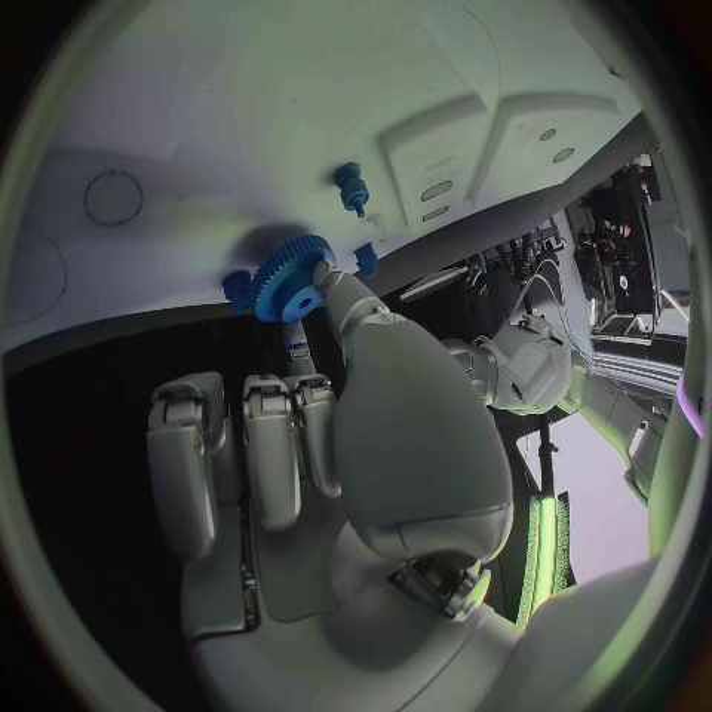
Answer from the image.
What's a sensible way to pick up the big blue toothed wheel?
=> Grip it steadily by its rim or hub, without squeezing hard enough to damage the teeth.
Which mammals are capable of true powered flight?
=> Bats
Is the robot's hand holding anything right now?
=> Yes, it has a large blue gear between its thumb and a finger.
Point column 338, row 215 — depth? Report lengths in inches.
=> 4.7 in
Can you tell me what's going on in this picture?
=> A grey robotic hand reaches toward a pale surface with several blue parts on it, with another robot arm and some equipment in the background.
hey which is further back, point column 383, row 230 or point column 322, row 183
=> point column 383, row 230
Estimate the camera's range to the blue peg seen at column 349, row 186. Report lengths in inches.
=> 3.3 in
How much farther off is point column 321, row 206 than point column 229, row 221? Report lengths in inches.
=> 1.0 in
